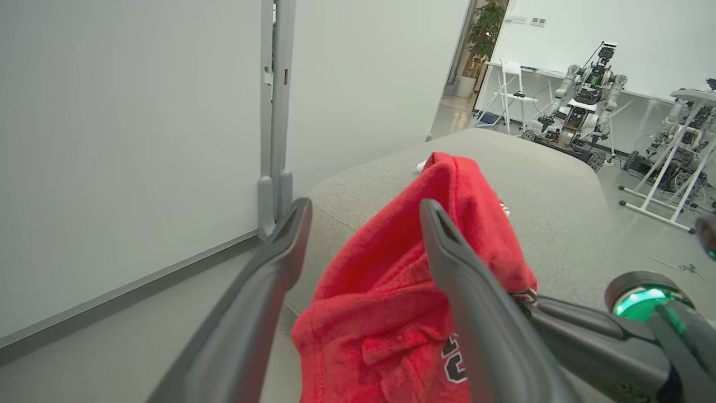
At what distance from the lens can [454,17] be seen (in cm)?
112.9

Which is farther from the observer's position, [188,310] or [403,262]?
[188,310]

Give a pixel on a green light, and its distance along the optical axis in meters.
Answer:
(637, 296), 0.148 meters

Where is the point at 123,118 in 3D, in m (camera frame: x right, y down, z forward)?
(-0.377, -0.120, 0.426)

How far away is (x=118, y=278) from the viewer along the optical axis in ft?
1.70

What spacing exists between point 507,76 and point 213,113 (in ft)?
11.89

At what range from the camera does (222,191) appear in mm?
627

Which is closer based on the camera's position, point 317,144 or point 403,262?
point 403,262

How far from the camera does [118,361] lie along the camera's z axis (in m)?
0.47

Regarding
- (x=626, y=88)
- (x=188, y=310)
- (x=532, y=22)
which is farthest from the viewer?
(x=532, y=22)

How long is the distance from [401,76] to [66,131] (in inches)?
36.60

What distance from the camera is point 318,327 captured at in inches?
5.15

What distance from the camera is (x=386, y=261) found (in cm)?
13.1

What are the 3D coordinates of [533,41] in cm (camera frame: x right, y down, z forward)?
(198.1, -170.2, 299.9)

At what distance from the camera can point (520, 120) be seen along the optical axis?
10.563 feet

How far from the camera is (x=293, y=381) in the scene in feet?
1.65

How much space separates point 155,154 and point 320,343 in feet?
1.69

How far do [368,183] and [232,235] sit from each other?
41.4 centimetres
